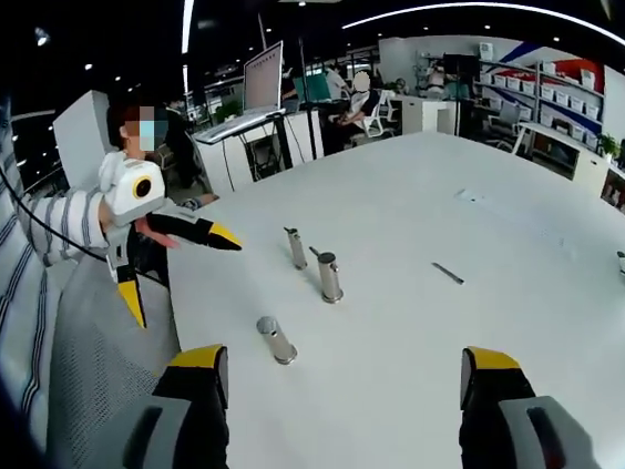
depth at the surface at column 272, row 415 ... 7 in
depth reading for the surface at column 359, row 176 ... 23 in
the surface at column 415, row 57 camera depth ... 151 in
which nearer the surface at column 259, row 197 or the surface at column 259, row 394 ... the surface at column 259, row 394
